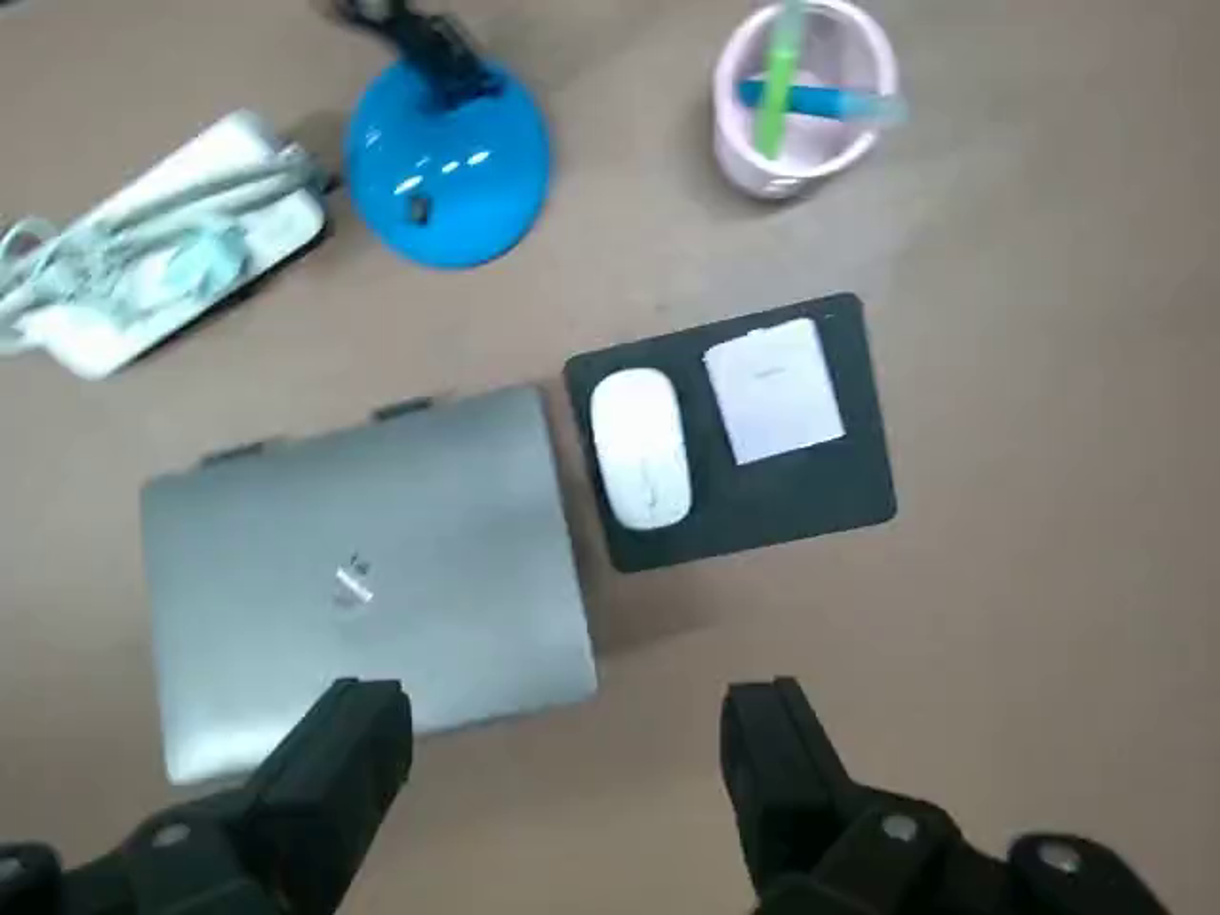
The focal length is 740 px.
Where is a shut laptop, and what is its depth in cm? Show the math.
Pixel: (372, 570)
Edges: (151, 627), (570, 536)
Size in the image = sqrt((570 - 151)^2 + (627 - 536)^2) = 429 px
True size ≈ 30.5 cm
Depth = focal length * true size / size in the image = 740 * 30.5 / 429 = 52.6 cm
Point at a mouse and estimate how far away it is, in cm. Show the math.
Pixel: (639, 445)
Edges: (627, 371), (653, 529)
Size in the image = sqrt((653 - 627)^2 + (529 - 371)^2) = 160 px
True size ≈ 11.2 cm
Depth = focal length * true size / size in the image = 740 * 11.2 / 160 = 51.8 cm
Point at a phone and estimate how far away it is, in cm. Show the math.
Pixel: (774, 391)
Edges: (755, 328), (792, 451)
Size in the image = sqrt((792 - 755)^2 + (451 - 328)^2) = 128 px
True size ≈ 8.7 cm
Depth = focal length * true size / size in the image = 740 * 8.7 / 128 = 50.3 cm
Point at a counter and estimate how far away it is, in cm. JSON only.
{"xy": [1068, 649], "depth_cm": 53.1}
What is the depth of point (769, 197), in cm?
47.8
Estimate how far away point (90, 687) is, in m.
0.604
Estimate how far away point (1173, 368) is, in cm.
48.6
